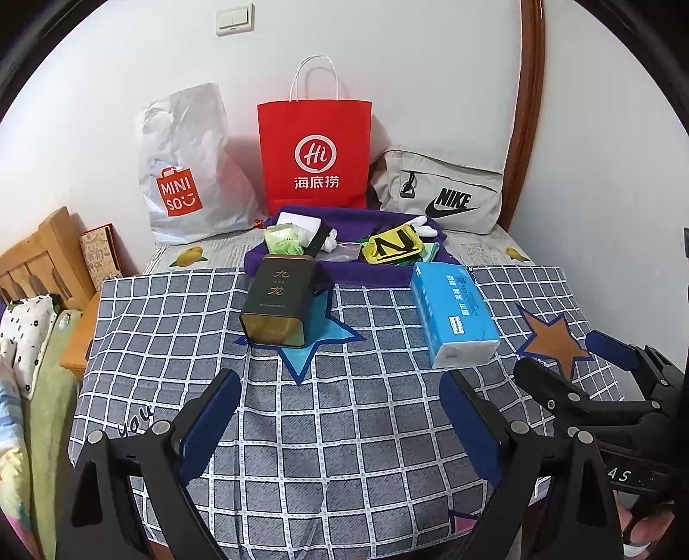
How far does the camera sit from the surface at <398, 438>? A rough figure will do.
256 mm
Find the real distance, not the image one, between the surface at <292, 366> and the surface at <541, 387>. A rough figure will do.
274 mm
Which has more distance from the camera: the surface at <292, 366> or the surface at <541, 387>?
the surface at <292, 366>
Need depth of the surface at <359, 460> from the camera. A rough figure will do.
237 mm
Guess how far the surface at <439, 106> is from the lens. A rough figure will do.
528 mm
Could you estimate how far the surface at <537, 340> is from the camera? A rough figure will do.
348 mm
